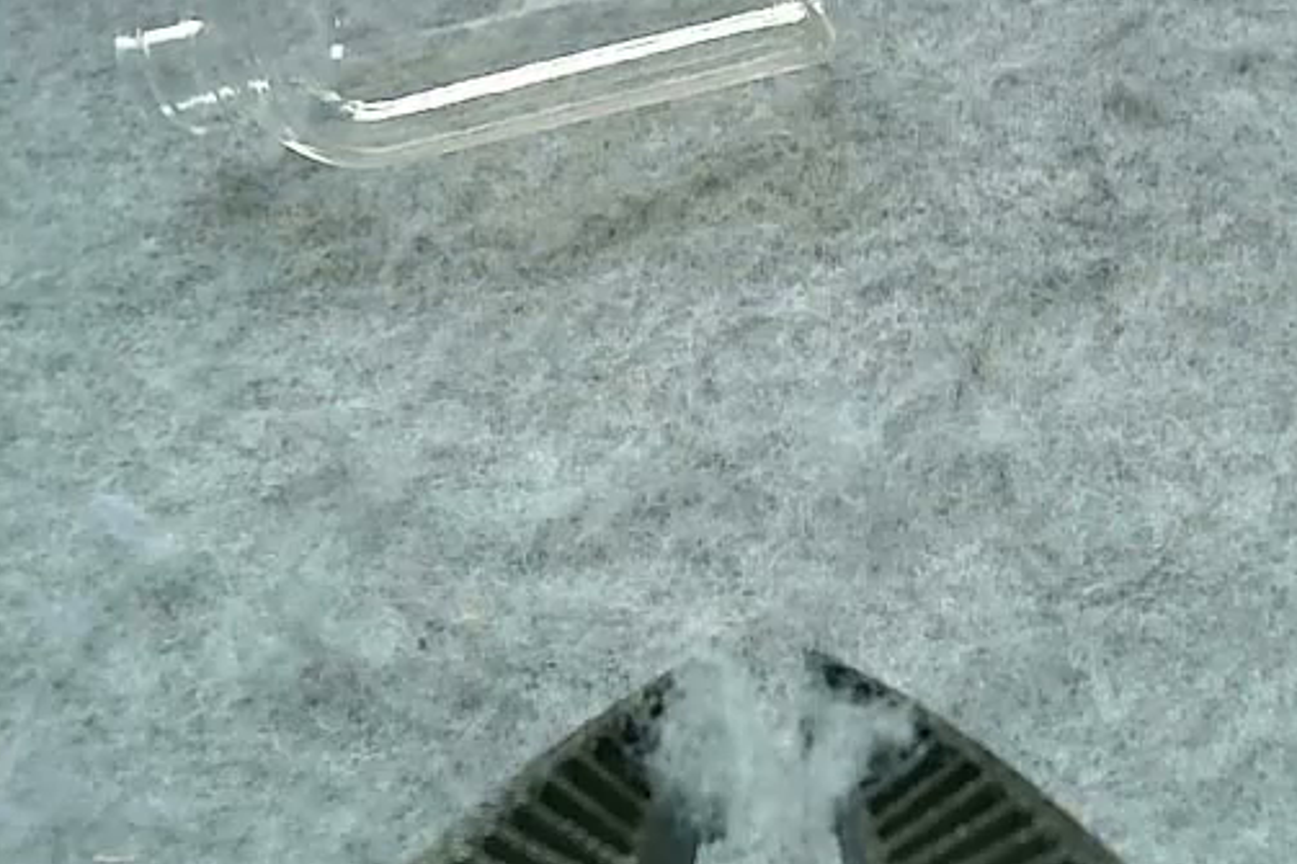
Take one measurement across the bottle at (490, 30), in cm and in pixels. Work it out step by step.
True span ~ 12.8 cm
Edges: (143, 30), (831, 30)
Span in the image = 831 - 143 = 688 px
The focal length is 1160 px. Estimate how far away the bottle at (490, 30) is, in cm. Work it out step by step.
Distance from the camera = focal length * true span / span in the image = 1160 * 12.8 / 688 = 21.6 cm
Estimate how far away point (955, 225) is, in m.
0.198
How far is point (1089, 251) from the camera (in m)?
0.196
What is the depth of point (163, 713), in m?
0.171
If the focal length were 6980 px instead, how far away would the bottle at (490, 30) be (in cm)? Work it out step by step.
Distance from the camera = focal length * true span / span in the image = 6980 * 12.8 / 688 = 129.9 cm
